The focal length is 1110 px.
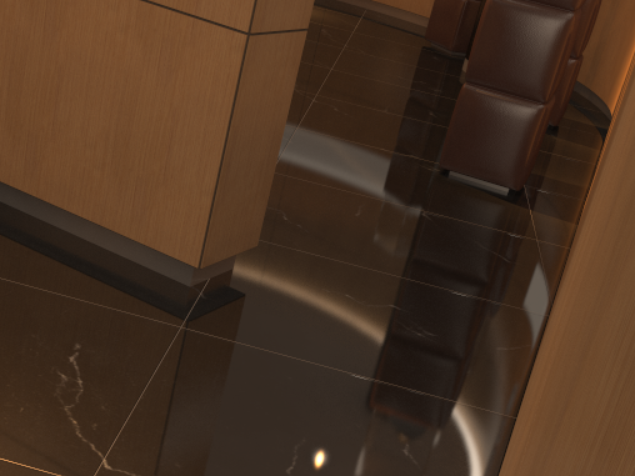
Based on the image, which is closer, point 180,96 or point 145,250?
point 180,96

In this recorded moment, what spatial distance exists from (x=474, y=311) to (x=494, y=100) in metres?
1.95

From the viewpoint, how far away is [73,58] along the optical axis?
3.91 m

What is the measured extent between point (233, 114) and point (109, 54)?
0.53 metres

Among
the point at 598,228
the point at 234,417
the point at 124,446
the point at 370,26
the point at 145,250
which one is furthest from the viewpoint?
the point at 370,26

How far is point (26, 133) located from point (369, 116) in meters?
3.40

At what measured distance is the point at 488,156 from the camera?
20.0 feet

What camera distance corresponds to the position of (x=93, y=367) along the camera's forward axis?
10.5ft

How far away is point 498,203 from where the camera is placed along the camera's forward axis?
19.4 feet

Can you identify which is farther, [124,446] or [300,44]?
[300,44]

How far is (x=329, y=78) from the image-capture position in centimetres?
801

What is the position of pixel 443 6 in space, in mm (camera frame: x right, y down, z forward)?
(1138, -2107, 10295)

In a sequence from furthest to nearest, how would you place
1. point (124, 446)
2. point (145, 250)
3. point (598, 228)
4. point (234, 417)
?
point (145, 250)
point (234, 417)
point (124, 446)
point (598, 228)

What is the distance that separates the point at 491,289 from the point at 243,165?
53.4 inches

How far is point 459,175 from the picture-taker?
245 inches

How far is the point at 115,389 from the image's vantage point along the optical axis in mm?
3129

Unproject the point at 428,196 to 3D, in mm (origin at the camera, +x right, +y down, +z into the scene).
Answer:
(562, -210, 5731)

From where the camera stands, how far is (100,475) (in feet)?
8.90

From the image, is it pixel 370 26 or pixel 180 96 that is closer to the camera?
pixel 180 96

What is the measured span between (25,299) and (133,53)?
36.3 inches

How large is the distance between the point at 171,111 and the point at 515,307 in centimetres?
166

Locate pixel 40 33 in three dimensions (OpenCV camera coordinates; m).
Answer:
(-0.99, -0.74, 3.95)

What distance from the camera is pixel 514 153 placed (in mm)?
6041
